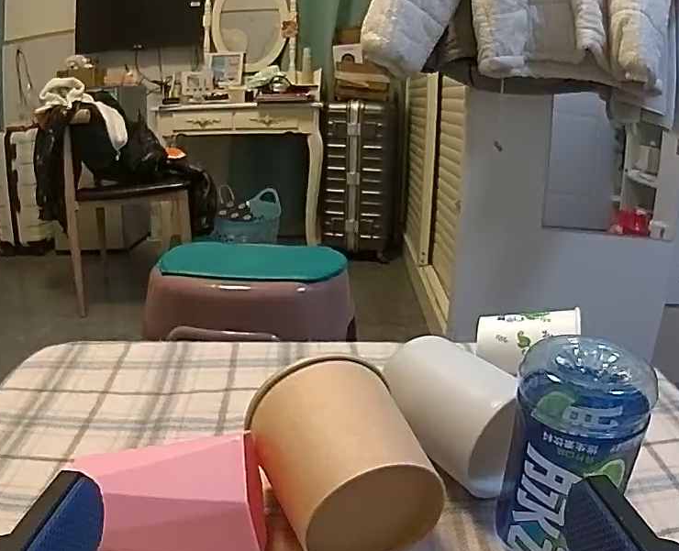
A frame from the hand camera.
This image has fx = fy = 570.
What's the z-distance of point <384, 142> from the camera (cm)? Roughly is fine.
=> It's about 239 cm away.
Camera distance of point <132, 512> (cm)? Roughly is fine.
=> Its depth is about 24 cm.
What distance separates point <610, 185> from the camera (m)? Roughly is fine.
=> About 1.52 m from the camera.
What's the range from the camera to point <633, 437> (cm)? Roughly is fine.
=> Point <633, 437> sits about 23 cm away.
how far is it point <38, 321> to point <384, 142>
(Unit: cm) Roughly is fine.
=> ~157 cm
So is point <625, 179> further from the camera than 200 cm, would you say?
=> no
